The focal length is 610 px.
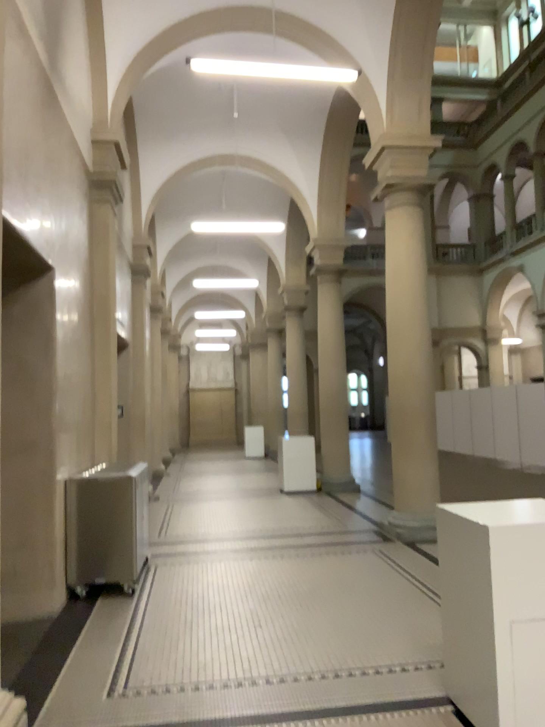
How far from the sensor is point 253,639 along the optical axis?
4.04m

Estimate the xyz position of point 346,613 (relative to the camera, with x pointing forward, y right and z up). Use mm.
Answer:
(4422, 528, -1830)

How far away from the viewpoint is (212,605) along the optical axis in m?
4.72

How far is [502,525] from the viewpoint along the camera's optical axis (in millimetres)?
2711

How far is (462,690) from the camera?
289cm

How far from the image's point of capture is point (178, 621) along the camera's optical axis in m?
4.39

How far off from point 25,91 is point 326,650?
373cm

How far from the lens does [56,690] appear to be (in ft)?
11.0

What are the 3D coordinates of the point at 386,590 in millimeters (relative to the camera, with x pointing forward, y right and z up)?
(4910, 907, -1849)

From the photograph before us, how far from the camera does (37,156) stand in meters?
3.91

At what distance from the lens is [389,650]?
3760 millimetres

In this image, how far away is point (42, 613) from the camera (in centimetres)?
430

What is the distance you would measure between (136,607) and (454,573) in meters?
2.79

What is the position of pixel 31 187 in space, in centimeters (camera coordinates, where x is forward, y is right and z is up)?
(396, -158, 113)
